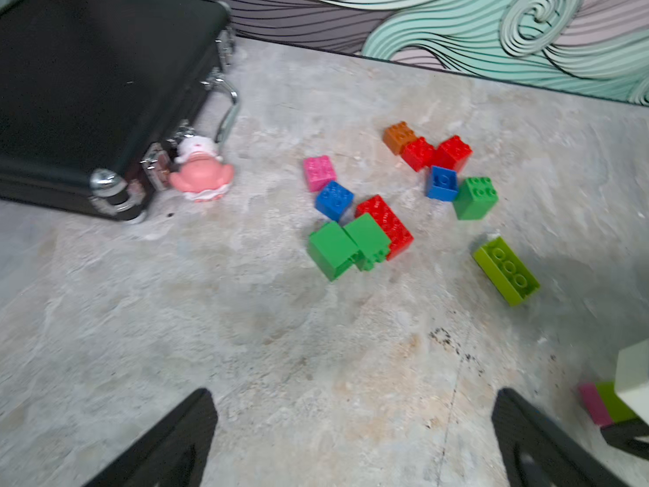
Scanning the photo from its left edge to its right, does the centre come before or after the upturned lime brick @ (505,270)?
before
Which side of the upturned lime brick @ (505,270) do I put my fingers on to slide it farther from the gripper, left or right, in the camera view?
left
